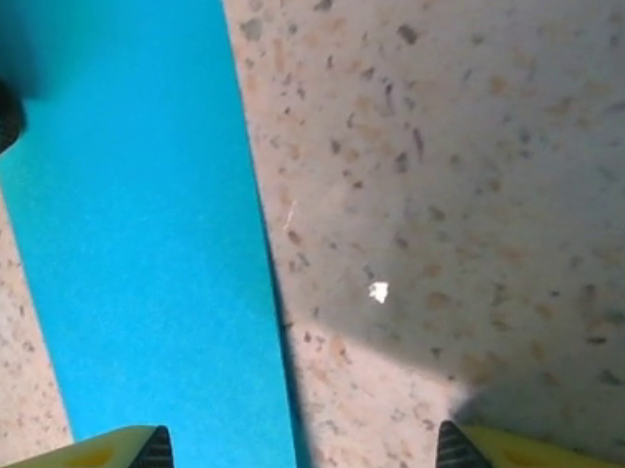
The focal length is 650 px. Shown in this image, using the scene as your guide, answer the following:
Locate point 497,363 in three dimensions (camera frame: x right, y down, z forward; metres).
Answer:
(0.024, 0.017, 0.086)

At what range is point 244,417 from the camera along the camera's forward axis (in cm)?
12.7

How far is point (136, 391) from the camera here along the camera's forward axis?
15.4cm

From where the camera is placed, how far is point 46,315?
0.578 feet

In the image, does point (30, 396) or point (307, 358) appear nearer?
point (307, 358)

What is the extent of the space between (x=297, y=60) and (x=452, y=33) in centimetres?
2.5

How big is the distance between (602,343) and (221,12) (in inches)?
2.83

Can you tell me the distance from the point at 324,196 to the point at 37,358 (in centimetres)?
13.2

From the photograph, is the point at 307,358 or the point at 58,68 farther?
the point at 58,68

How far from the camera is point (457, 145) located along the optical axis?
0.265 feet

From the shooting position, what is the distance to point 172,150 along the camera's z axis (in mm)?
119

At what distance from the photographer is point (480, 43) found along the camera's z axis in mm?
75

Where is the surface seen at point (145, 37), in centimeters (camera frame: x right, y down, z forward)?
(-3.0, -3.5, 11.4)

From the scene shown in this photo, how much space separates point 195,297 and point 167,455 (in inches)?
1.61

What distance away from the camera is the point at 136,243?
13.5cm

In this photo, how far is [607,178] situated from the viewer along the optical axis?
0.07 m

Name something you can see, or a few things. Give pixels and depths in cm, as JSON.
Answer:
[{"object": "paper", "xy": [129, 195], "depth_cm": 13.2}]

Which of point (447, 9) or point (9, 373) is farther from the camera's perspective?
point (9, 373)
